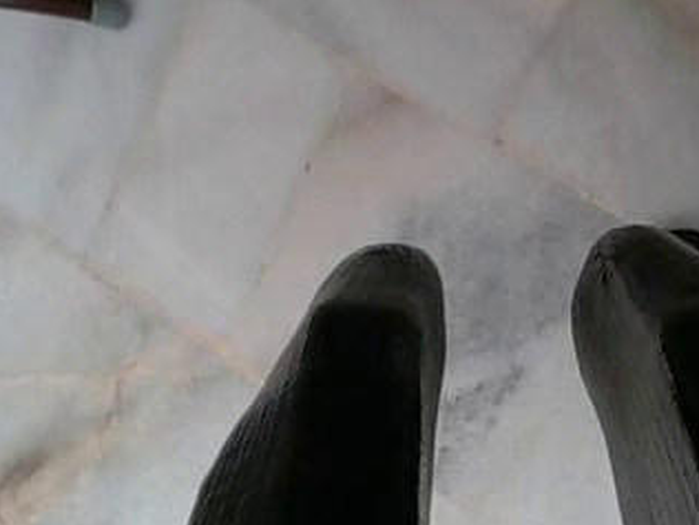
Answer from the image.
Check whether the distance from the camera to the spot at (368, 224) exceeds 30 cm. yes
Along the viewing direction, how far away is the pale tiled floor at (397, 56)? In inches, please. Depth: 27.7 in.
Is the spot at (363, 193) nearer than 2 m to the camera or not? yes
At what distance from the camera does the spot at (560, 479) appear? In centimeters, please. Maybe 66.8 cm.
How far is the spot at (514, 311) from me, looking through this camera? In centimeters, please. Estimated at 67.9 cm.
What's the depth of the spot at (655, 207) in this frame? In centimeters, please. Maybe 64.7 cm.
